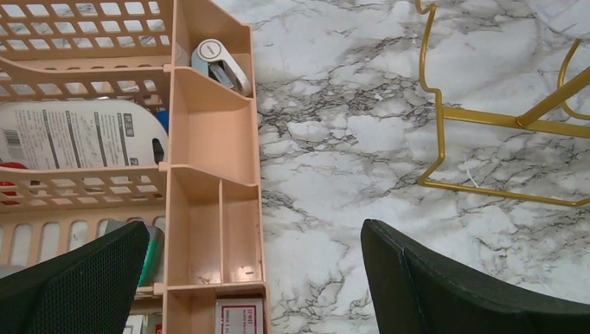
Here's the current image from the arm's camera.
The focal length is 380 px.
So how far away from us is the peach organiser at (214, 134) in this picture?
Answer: I'd estimate 33 centimetres.
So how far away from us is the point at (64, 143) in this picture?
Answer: I'd estimate 30 centimetres.
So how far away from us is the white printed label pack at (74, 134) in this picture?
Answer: I'd estimate 29 centimetres.
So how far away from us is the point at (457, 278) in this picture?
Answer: I'd estimate 9 centimetres.
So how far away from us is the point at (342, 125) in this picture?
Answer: I'd estimate 37 centimetres.
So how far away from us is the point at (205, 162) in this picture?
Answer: I'd estimate 32 centimetres.
